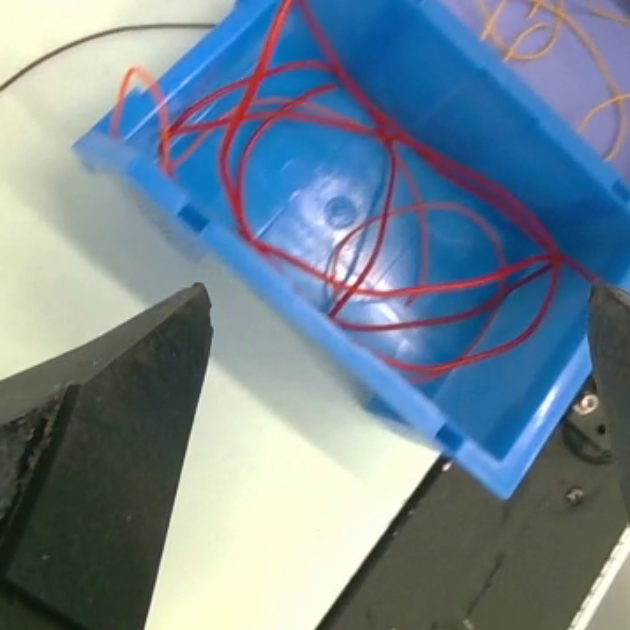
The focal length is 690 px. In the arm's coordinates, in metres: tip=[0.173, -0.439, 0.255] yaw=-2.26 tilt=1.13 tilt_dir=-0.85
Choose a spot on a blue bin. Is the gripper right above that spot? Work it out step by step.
Blue bin: pixel (491, 412)
Going straight down, the gripper lands at: (261, 348)
Offset right in the picture ≈ 0.098 m
Offset up in the picture ≈ -0.032 m
Picture right, in the arm's axes = (cos(yaw), sin(yaw)) = (cos(-2.26), sin(-2.26)) = (-0.636, -0.772)
Picture up, in the arm's axes = (-sin(yaw), cos(yaw)) = (0.772, -0.636)
Move = offset right · picture right + offset up · picture up = 0.098 · (-0.636, -0.772) + (-0.032) · (0.772, -0.636) = (-0.087, -0.055) m
Goal = tip + move = (0.173, -0.439) + (-0.087, -0.055) = (0.086, -0.494) m
Length of the move = √((-0.087)² + (-0.055)²) = 0.103 m
Lined up (within 0.02 m)? 0.103 ≥ 0.02, so no
